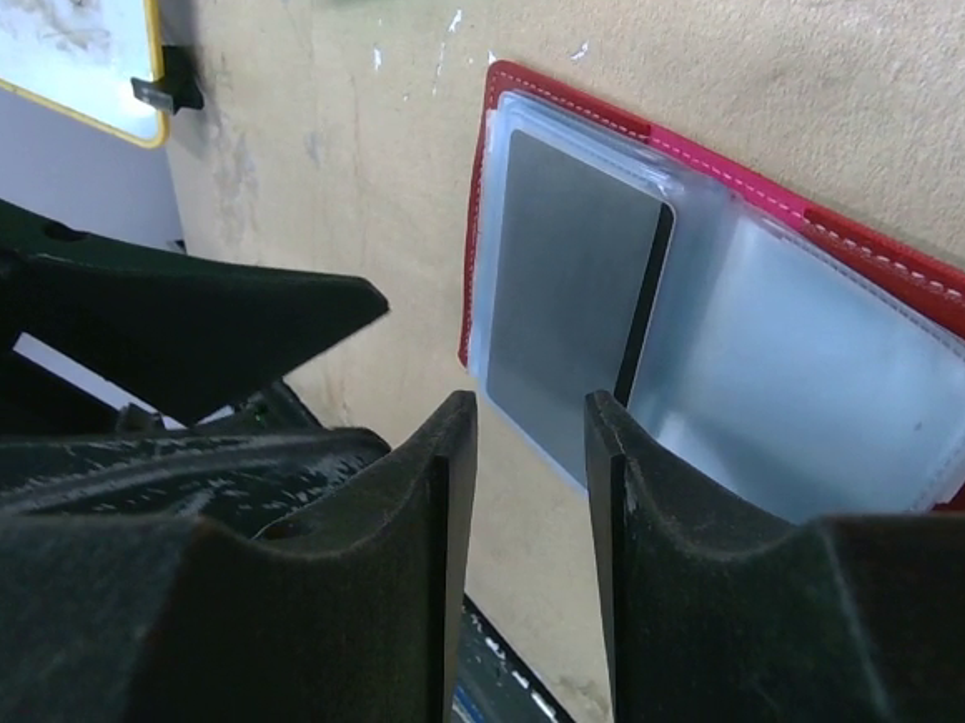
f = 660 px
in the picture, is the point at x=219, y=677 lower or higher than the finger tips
lower
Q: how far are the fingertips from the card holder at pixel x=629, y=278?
~3.6cm
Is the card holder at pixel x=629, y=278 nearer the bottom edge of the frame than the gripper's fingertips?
no
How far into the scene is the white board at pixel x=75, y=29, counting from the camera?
~39.8cm
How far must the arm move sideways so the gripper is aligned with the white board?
left by 28.2cm
